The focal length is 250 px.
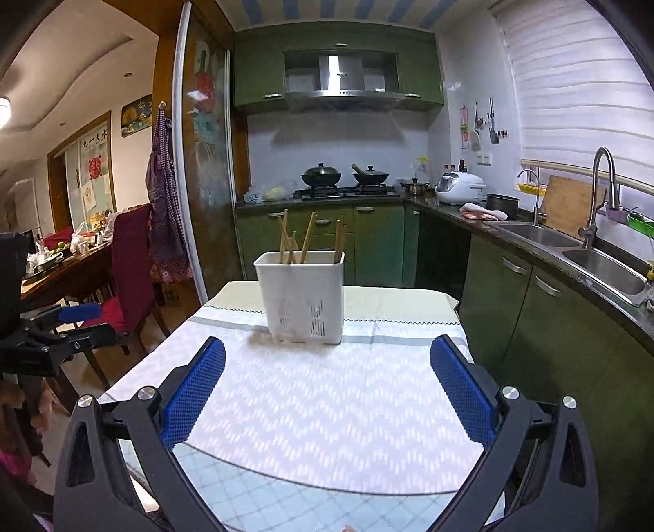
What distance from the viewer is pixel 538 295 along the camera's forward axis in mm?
574

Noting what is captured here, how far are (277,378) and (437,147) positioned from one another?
2.321 metres

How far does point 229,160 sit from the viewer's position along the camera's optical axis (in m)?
1.668

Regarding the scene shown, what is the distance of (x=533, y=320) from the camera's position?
591 millimetres

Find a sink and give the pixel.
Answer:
(605,266)

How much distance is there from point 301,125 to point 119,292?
1.971 meters

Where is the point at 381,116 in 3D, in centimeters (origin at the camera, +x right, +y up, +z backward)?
(54.0, 144.4, -201.0)

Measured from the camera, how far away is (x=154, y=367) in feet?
1.223

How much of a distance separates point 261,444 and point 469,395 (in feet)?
0.924

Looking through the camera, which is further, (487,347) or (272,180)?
(272,180)

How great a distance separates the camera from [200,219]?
125.5 cm

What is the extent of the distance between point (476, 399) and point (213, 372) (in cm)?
10.8

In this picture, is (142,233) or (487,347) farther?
(142,233)

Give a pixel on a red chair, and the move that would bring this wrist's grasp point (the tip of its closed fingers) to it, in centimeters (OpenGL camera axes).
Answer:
(131, 266), offset (-96.4, 5.9, -86.0)

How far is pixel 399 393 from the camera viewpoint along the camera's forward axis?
31.9cm

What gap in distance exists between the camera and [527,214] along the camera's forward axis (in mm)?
1068

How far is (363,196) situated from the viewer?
180.2cm

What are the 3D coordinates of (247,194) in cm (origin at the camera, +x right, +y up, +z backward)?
(-63.1, 62.6, -194.5)
